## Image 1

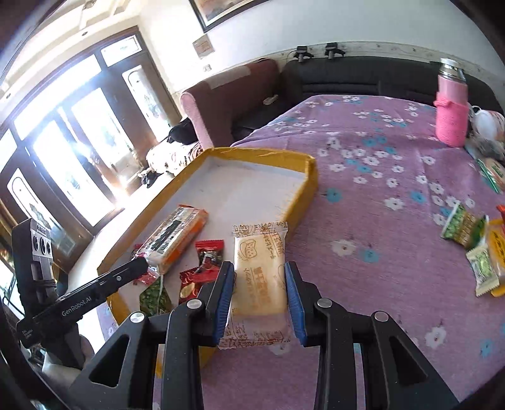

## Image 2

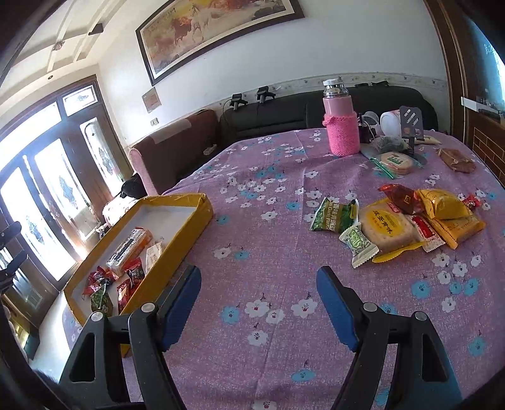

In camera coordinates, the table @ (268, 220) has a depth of 304 millimetres.
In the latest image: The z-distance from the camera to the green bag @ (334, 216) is 238 millimetres.
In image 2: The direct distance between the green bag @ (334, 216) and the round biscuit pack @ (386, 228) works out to 71 millimetres.
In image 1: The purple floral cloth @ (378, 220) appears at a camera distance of 196 millimetres.
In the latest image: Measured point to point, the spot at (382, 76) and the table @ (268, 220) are 1642 millimetres apart.
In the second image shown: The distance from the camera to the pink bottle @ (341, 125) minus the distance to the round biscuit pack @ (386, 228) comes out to 166 millimetres.
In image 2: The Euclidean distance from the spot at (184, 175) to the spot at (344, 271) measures 1434 millimetres.
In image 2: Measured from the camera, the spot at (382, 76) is 990 millimetres away.
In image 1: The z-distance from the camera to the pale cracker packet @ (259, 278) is 111 millimetres.
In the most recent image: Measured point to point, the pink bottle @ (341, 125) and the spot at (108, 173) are 3359 millimetres apart.
